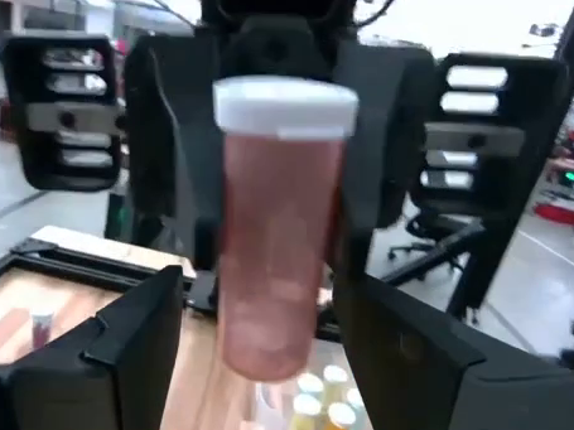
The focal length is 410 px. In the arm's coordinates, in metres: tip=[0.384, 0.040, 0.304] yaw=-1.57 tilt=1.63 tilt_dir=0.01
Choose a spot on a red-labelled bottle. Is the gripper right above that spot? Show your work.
Red-labelled bottle: pixel (285, 116)
Going straight down, the gripper lands: below the picture
Error right in the picture ~ -0.009 m
Error up in the picture ~ -0.024 m, ignoring height (the point only appears above the landing spot because of the viewpoint)
Picture right, in the arm's axes = (cos(yaw), sin(yaw)) = (cos(-1.57), sin(-1.57)) = (0.001, -1.000)
Picture up, in the arm's axes = (-sin(yaw), cos(yaw)) = (1.000, 0.001)
Move = error right * picture right + error up * picture up = -0.009 * (0.001, -1.000) + (-0.024) * (1.000, 0.001) = (-0.024, 0.009) m
New position = tip + move = (0.384, 0.040) + (-0.024, 0.009) = (0.360, 0.049) m
Distance to move = sqrt((-0.024)**2 + 0.009**2) = 0.026 m
Lined up (within 0.02 m)? 0.026 >= 0.02, so no
